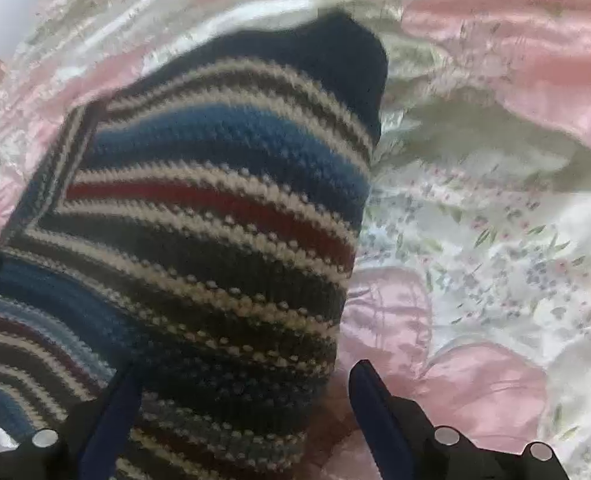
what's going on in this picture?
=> a striped knitted garment lies on a pink, white and green floral cloth, with dark gripper fingers at the bottom edge.
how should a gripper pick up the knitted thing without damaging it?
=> pinch a fold gently, don't snag it
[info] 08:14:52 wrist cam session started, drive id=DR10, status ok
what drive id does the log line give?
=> DR10
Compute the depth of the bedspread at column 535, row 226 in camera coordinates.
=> Approx. 16.0 cm.
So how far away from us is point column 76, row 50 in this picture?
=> Approx. 39.4 cm.
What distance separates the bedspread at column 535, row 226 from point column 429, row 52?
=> Approx. 12.5 cm.
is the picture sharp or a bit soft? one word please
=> soft
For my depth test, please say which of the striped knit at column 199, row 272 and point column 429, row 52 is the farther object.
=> Point column 429, row 52.
